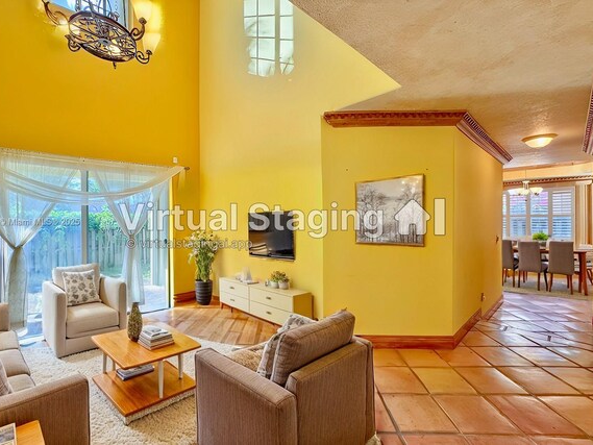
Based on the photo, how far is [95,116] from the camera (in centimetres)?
455

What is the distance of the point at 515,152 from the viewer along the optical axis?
527 centimetres

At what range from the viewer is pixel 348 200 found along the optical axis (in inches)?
148

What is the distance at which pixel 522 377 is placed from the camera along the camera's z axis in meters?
2.97

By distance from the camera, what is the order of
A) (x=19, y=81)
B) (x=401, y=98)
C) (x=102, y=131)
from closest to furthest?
(x=401, y=98), (x=19, y=81), (x=102, y=131)

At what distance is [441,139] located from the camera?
3.54m

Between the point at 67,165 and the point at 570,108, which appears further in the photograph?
the point at 67,165

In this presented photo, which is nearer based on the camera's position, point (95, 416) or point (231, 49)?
point (95, 416)

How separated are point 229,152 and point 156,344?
139 inches

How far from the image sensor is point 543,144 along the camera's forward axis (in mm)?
4328

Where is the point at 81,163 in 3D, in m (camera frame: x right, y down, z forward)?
(-3.03, -0.84, 4.32)

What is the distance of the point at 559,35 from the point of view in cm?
203

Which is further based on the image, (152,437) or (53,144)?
(53,144)

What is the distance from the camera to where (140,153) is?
5020 millimetres

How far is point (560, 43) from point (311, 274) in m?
3.11

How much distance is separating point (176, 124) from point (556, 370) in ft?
19.9

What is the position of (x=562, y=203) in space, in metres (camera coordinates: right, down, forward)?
(6.66, -0.47, 8.18)

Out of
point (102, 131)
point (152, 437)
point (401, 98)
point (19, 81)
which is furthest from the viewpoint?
point (102, 131)

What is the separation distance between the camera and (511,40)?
2081 millimetres

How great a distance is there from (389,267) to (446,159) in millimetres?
1343

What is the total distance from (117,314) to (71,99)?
10.1ft

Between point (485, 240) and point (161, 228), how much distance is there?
16.6ft

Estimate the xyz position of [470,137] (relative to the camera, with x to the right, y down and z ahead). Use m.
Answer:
(2.13, -1.05, 3.96)
